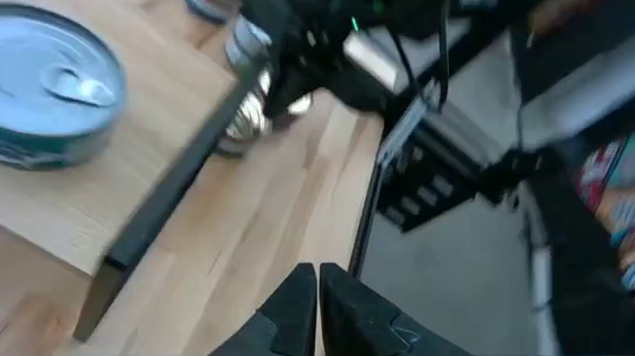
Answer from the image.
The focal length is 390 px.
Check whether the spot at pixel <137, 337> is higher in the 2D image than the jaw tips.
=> No
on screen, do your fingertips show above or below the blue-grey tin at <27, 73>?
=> Below
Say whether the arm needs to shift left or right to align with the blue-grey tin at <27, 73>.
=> Left
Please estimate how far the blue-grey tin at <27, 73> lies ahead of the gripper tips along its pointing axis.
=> 4 in
